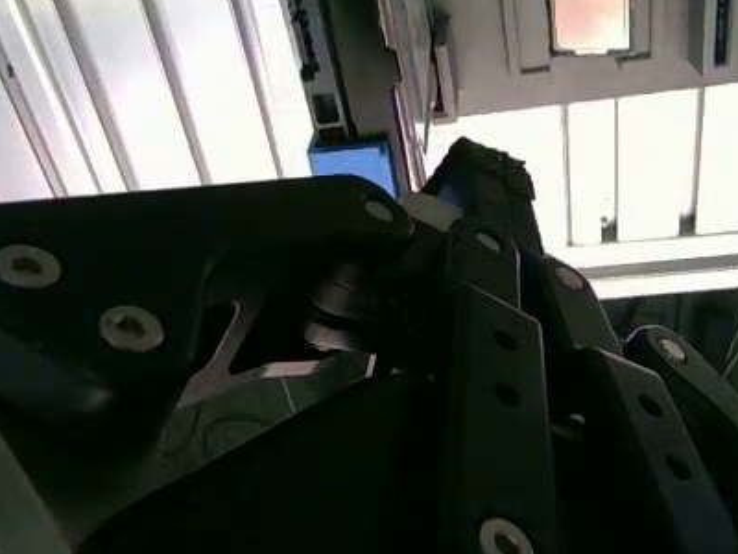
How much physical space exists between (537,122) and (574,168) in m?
0.032

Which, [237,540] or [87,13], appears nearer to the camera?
[237,540]

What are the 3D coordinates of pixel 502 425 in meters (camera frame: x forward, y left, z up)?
(0.079, -0.014, -0.016)

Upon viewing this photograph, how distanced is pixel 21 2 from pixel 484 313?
1.050 feet

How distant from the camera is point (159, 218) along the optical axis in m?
0.090

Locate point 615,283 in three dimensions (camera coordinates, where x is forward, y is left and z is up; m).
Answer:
(0.386, -0.133, -0.004)

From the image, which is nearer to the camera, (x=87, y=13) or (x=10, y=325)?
(x=10, y=325)

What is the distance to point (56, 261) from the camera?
7.8 centimetres

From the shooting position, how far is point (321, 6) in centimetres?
16.6

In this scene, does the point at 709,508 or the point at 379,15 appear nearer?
the point at 709,508

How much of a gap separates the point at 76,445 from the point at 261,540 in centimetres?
2.1

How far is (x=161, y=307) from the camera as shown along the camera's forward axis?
80mm

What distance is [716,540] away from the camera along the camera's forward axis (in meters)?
0.073

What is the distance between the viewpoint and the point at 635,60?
0.979 ft

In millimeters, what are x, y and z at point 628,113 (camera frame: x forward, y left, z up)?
(332, -122, 77)

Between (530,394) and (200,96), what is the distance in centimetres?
30.1

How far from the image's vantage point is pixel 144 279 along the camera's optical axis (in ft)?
0.268

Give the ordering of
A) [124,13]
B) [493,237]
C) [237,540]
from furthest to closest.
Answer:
[124,13] > [493,237] > [237,540]

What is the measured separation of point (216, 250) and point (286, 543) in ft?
0.124

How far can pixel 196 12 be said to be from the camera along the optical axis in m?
0.328

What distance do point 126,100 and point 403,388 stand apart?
31.0 cm

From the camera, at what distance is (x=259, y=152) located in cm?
36.6

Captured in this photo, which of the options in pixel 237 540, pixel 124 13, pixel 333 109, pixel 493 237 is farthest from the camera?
pixel 124 13
